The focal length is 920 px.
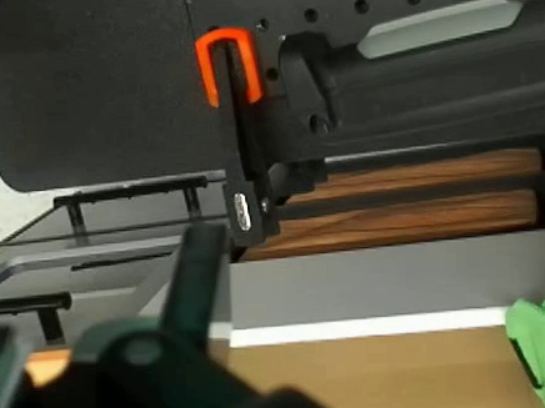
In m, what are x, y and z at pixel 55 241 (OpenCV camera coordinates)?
(-0.252, 0.043, 1.091)

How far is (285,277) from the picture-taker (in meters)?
0.789

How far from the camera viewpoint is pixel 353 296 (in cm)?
71.6

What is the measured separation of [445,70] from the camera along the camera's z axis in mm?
401

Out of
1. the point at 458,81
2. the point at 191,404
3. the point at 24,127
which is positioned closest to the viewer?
the point at 191,404

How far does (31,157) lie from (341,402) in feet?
1.234

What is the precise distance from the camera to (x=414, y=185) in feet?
3.253

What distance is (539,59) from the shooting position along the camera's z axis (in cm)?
38.7

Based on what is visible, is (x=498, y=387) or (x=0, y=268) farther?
(x=0, y=268)

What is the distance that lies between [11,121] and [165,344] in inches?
17.79

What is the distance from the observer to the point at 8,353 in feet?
0.375

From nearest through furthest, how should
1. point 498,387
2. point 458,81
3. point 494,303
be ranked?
point 458,81 < point 494,303 < point 498,387

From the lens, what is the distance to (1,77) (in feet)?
1.757

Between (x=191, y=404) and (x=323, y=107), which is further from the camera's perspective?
(x=323, y=107)

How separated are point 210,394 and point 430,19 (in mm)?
349

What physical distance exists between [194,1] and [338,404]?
0.436m

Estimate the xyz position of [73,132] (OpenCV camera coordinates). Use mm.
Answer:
(-114, -41, 533)

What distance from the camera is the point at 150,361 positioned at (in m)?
0.114

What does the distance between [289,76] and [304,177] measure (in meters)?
0.097

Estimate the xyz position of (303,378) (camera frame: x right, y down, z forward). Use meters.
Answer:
(0.027, 0.150, 0.800)

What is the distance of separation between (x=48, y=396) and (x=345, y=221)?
2.655 ft

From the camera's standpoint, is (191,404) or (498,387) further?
(498,387)

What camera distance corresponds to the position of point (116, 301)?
821 mm
